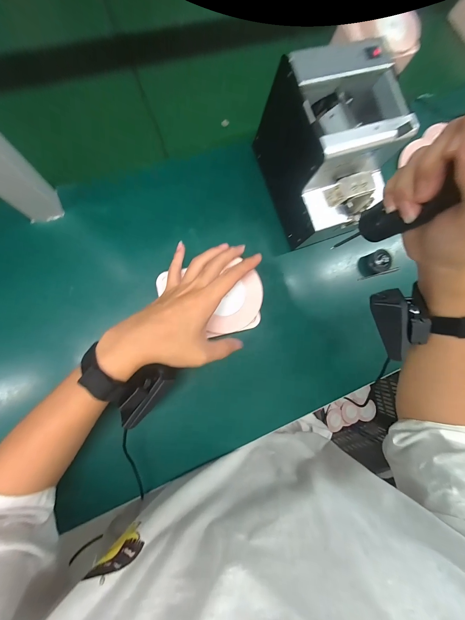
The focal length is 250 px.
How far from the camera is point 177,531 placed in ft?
0.772

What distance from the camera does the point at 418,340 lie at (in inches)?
9.43

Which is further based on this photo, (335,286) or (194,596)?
(335,286)

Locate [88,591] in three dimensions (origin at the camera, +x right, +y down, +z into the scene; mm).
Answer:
(-108, 211, 188)

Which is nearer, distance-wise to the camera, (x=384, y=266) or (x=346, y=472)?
(x=346, y=472)

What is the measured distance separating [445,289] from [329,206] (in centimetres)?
17.9

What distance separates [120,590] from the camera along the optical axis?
0.186 metres

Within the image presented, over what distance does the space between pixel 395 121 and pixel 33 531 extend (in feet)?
1.949

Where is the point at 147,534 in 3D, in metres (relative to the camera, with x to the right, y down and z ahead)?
(-0.079, 0.209, 0.232)

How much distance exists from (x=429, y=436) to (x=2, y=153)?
540 mm

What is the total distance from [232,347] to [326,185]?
24.6cm

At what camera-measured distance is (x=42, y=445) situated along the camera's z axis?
0.248 m

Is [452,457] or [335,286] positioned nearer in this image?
[452,457]

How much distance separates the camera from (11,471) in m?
0.242

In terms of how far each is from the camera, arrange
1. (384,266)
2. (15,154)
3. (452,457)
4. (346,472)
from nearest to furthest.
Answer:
(452,457) < (15,154) < (346,472) < (384,266)

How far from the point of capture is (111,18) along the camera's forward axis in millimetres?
427

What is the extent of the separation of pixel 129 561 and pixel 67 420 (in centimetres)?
13.5

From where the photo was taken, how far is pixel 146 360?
0.829 feet

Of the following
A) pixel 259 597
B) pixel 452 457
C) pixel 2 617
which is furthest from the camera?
pixel 452 457

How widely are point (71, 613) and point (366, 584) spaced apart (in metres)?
0.203

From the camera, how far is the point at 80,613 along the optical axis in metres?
0.174

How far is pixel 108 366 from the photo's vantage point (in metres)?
0.249

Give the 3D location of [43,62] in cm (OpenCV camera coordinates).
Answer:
(-33.1, -43.5, 44.0)
